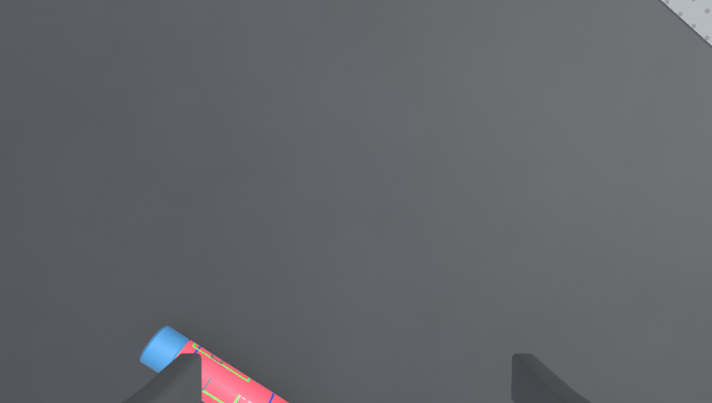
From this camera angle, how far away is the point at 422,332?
179 millimetres

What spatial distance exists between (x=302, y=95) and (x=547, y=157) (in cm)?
9.7

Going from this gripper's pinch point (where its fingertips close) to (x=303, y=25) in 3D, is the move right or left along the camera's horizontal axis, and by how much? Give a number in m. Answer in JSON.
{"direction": "left", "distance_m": 0.020}

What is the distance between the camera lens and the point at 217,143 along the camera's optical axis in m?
0.172

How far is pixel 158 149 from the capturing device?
0.174m

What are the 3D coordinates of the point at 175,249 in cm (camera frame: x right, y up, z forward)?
(-7.4, -2.0, 17.9)

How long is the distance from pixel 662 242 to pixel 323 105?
142 millimetres

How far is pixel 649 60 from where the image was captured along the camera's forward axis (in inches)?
6.37

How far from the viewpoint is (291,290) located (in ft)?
0.588

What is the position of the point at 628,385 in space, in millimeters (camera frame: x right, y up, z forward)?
(111, -75, 179)

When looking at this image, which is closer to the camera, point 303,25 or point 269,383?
point 303,25

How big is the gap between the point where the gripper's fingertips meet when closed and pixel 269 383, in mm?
54

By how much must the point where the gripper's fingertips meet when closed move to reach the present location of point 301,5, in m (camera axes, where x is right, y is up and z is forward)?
(-0.020, 0.133, 0.015)

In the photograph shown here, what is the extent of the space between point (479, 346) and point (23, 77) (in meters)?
0.211

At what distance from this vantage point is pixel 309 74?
167 mm

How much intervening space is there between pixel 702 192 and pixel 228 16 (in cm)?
19.2

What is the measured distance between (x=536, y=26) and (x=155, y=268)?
0.578ft

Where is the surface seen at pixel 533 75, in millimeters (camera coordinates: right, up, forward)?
(66, 47, 164)

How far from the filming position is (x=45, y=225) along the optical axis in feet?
0.590

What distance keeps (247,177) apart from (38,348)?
0.118 metres

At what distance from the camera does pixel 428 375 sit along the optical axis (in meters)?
0.182

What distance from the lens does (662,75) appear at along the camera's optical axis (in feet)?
0.532
